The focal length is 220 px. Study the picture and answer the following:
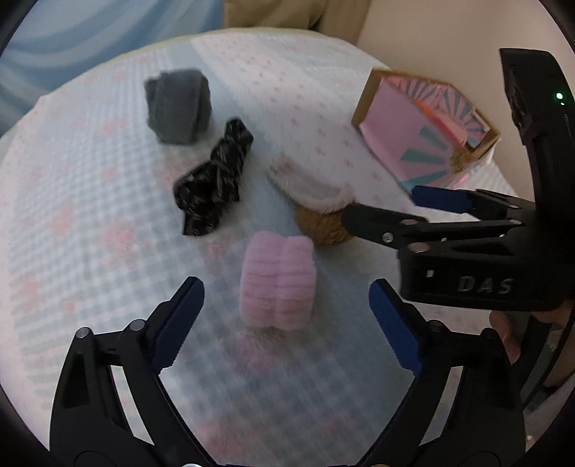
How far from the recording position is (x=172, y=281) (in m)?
0.141

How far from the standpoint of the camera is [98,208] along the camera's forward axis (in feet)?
0.502

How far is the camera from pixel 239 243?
0.543ft

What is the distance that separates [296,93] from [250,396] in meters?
0.375

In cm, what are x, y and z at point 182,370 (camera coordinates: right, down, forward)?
(-6.8, 9.3, 11.0)

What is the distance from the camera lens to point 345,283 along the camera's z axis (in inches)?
6.45

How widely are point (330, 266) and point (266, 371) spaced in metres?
0.093

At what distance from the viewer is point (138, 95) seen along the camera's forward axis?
0.823ft

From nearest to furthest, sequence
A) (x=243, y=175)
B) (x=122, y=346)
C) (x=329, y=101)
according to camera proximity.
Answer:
(x=122, y=346) → (x=243, y=175) → (x=329, y=101)

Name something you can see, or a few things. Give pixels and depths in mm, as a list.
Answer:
- pink fuzzy roll (279, 282): 126 mm

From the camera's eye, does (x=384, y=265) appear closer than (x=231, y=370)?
No

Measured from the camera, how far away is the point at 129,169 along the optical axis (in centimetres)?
18.1

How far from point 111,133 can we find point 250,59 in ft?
1.049

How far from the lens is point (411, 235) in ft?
0.302

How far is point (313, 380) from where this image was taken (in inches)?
4.81

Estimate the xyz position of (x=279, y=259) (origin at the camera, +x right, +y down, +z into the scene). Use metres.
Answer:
(-0.005, 0.019, 0.134)

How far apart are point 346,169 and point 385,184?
0.049 m

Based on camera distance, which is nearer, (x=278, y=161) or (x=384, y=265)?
(x=384, y=265)
